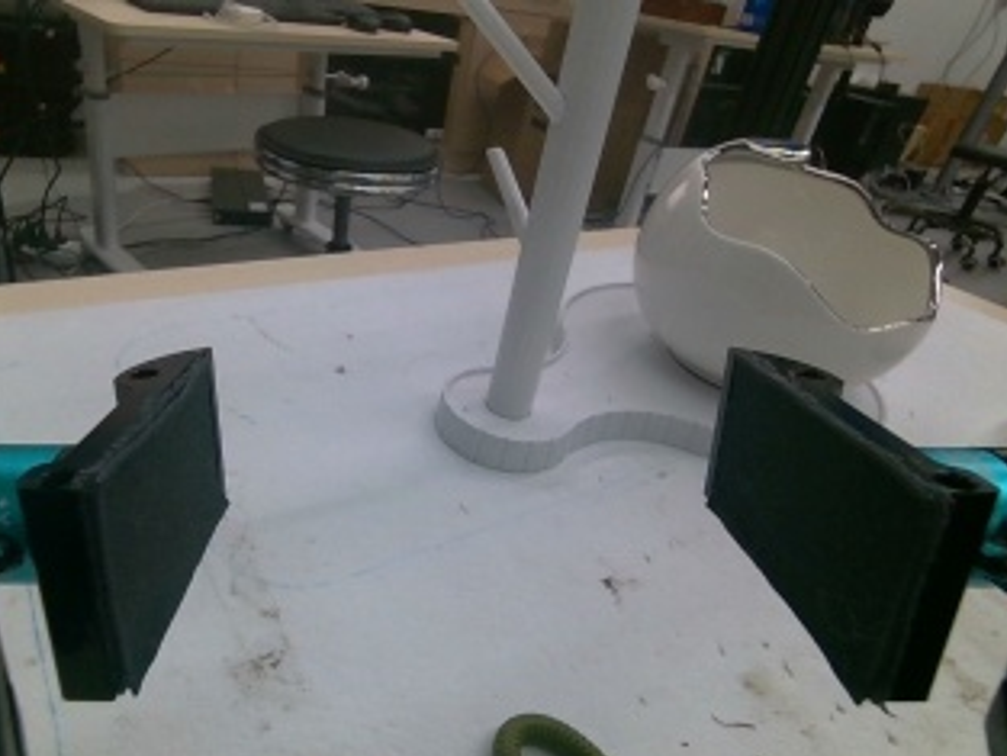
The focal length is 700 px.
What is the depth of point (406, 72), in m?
2.69
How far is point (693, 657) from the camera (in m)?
0.21
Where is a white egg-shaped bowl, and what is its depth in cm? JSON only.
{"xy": [776, 271], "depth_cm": 28.1}
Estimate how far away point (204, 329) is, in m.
0.34
